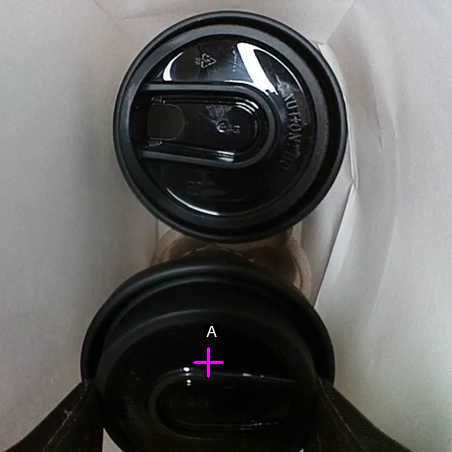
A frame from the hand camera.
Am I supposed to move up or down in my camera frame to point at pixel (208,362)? Camera frame says up.
